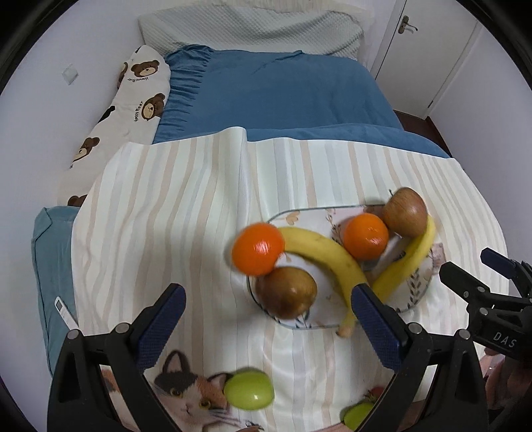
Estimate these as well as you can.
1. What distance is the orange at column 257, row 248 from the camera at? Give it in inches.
Around 8.0 inches.
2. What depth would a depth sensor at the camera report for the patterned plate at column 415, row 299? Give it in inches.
Around 8.5 inches.
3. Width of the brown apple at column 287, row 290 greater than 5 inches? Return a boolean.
False
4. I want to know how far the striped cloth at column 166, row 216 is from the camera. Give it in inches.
Around 9.8 inches.
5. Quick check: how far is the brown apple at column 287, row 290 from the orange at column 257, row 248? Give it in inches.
Around 2.1 inches.
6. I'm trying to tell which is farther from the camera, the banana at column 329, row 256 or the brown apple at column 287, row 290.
The banana.
